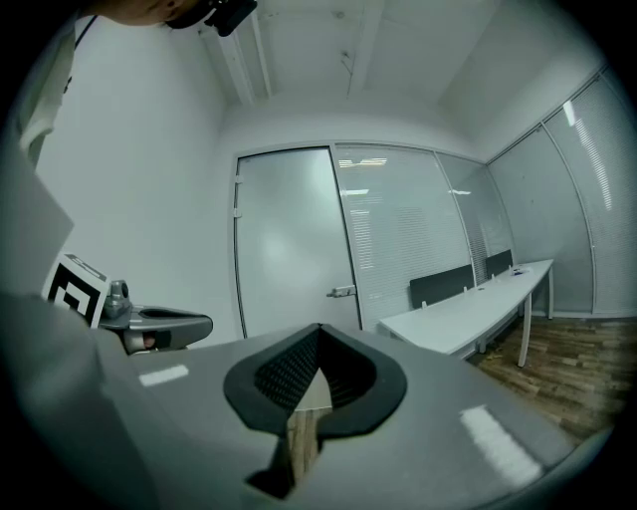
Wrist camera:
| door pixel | (288, 249) |
